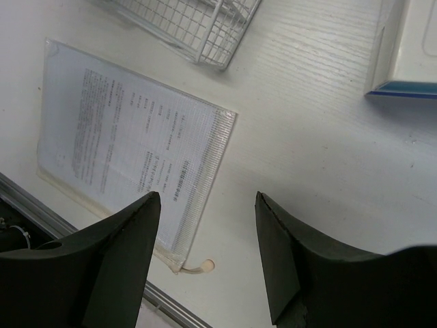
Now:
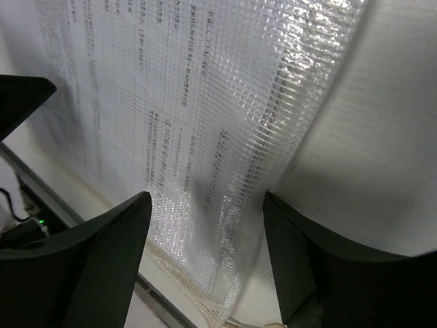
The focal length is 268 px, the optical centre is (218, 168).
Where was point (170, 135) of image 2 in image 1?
[158, 163]
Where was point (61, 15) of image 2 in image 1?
[99, 101]
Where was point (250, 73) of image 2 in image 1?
[198, 138]
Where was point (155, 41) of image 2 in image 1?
[156, 121]
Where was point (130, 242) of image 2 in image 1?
on the gripper
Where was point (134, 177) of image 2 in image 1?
[130, 188]
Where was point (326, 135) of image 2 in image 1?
[225, 161]
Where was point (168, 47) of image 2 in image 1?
[162, 125]
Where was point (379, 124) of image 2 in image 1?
[240, 157]
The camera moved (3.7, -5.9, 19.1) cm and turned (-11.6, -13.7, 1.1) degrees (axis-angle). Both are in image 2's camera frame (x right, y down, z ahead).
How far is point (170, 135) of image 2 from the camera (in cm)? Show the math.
Same point in image 1: (158, 163)
Lens distortion: small
Without the rotation = (158, 163) rotated by (11.6, 13.7, -1.1) degrees = (222, 109)
Parallax in x = 222 − 170 = 52 px
Pixels from centre = 222 − 218 = 4 px
Depth = (focal length × move right − pixels from centre × move ahead) / parallax = (268 × 3.7 − 4 × 19.1) / 52 = (991.6 − 76.4) / 52 = 915.2 / 52 = 17.6 cm
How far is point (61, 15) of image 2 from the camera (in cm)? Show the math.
Same point in image 1: (99, 101)
Lens distortion: small
Without the rotation = (99, 101) rotated by (11.6, 13.7, -1.1) degrees = (162, 49)
Parallax in x = 162 − 61 = 101 px
Pixels from centre = 162 − 218 = -56 px
Depth = (focal length × move right − pixels from centre × move ahead) / parallax = (268 × 3.7 − (-56) × 19.1) / 101 = (991.6 − (-1069.6)) / 101 = 2061.2 / 101 = 20.4 cm
